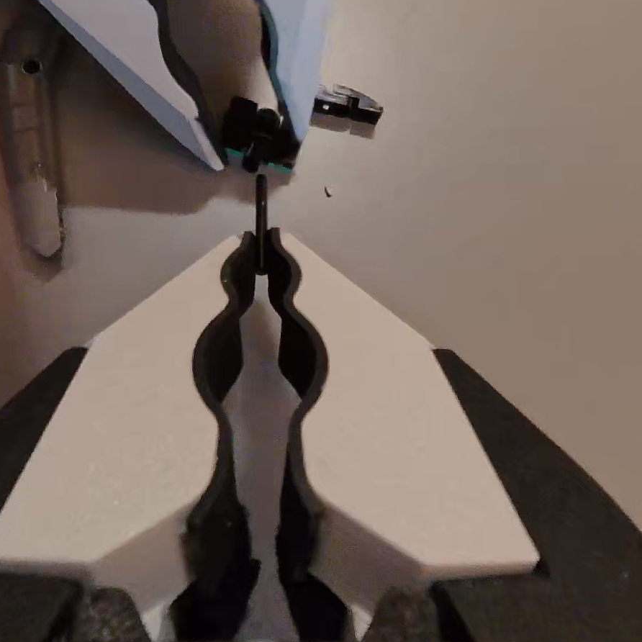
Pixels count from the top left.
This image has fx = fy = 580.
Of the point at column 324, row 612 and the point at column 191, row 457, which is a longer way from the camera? The point at column 324, row 612
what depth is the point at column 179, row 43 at Approximately 0.176 metres
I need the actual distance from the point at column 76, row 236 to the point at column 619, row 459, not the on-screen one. Approximately 0.173 metres
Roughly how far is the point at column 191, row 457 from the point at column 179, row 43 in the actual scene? Approximately 0.149 metres
